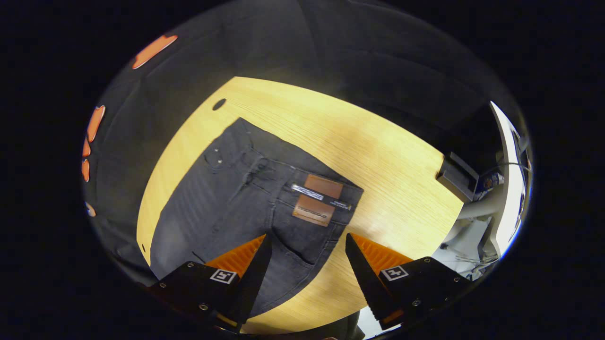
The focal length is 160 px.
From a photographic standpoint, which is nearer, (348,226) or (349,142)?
(348,226)

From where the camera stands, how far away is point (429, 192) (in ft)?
0.547

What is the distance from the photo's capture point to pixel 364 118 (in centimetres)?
24.6

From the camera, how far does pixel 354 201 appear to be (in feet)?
0.643

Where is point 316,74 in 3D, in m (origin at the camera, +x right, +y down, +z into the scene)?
(0.065, -0.562, 0.607)

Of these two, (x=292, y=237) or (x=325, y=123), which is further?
(x=325, y=123)

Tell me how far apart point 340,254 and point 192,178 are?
0.368 metres

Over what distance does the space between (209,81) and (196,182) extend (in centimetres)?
46.3

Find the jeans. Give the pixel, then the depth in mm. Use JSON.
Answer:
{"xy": [237, 203], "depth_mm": 238}

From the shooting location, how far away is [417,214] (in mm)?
163

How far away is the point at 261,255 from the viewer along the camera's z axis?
109 millimetres

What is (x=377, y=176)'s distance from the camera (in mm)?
202

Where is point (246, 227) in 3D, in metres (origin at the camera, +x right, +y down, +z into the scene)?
(-0.091, 0.098, 0.218)

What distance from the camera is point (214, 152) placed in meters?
0.312

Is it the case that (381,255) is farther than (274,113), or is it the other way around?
(274,113)

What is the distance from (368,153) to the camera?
0.719ft

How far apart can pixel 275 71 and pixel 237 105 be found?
0.341 metres

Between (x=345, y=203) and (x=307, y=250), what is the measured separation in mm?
90
